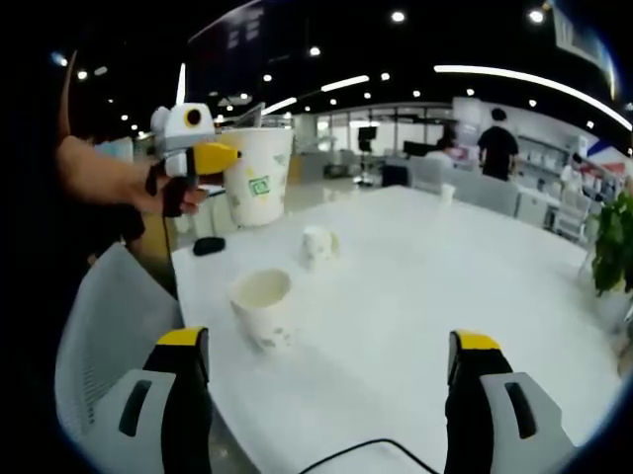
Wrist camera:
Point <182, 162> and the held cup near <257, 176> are 0.087 m apart.
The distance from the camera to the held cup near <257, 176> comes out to 0.170 m.
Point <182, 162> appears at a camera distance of 0.165 m.
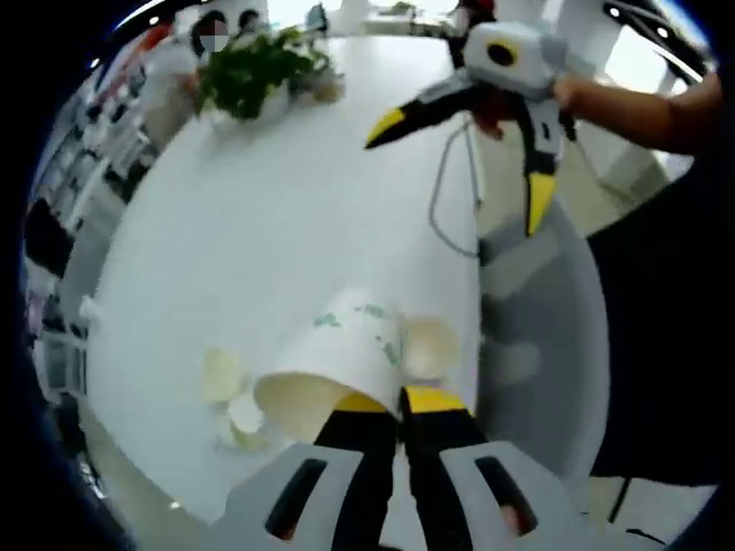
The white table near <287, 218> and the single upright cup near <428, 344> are 0.254 m apart.
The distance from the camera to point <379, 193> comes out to 0.337 m.
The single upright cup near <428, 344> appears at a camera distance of 0.259 m.
